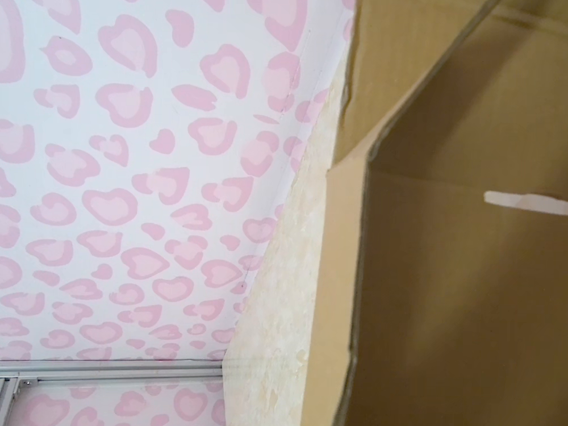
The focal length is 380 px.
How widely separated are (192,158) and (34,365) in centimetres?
53.9

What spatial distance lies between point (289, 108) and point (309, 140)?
5.2 centimetres

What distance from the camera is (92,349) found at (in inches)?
31.85

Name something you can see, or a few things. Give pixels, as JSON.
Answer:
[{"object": "brown inner panels", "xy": [527, 347]}]

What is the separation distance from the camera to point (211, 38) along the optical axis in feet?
1.618

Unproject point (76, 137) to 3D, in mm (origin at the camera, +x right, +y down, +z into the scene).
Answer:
(-264, -89, 549)

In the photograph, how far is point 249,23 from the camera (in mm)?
487

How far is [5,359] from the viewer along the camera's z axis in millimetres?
786

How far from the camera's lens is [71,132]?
544mm

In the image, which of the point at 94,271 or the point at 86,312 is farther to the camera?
the point at 86,312

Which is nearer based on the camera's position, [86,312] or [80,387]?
[86,312]

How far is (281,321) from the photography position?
1.806ft

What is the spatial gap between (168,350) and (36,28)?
23.70 inches

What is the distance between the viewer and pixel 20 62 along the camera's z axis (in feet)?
1.609

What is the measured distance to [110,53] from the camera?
0.493 metres

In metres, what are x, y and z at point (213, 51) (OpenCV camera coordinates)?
(-0.082, -0.183, 0.502)

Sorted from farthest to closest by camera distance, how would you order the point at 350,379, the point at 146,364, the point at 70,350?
the point at 146,364
the point at 70,350
the point at 350,379

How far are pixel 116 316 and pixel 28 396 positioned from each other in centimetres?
22.3
